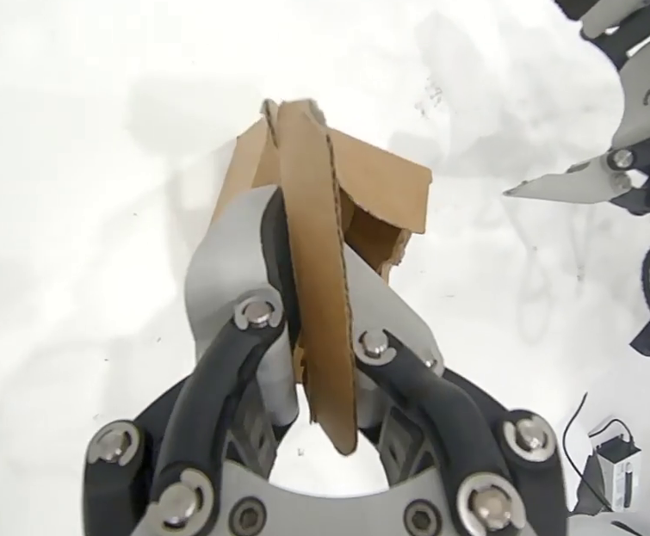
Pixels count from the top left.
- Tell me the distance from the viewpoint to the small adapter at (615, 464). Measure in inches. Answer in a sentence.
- I'd estimate 51.2 in.
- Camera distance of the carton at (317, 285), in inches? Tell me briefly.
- 4.0 in.
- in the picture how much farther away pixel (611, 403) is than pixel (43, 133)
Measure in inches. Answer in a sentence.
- My estimate is 45.2 in.
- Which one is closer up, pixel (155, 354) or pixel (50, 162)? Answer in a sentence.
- Pretty sure it's pixel (50, 162).
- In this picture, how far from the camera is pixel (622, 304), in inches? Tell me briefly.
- Roughly 14.0 in from the viewpoint.
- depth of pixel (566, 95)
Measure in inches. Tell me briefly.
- Estimated at 11.8 in.
